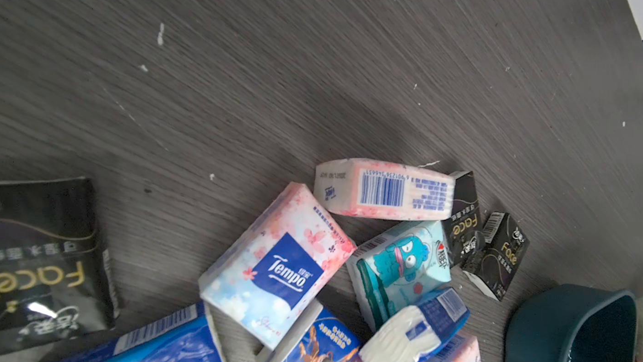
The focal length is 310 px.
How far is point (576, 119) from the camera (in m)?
0.36
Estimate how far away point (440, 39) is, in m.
0.24
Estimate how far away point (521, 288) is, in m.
0.34
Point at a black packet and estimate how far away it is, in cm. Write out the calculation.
Pixel: (15, 243)
Endpoints: (0, 182), (37, 345)
Apparent size = sqrt((37 - 0)**2 + (345 - 182)**2) = 167 px
Real size ~ 6.1 cm
Distance from the camera = focal length * real size / apparent size = 310 * 6.1 / 167 = 11.3 cm
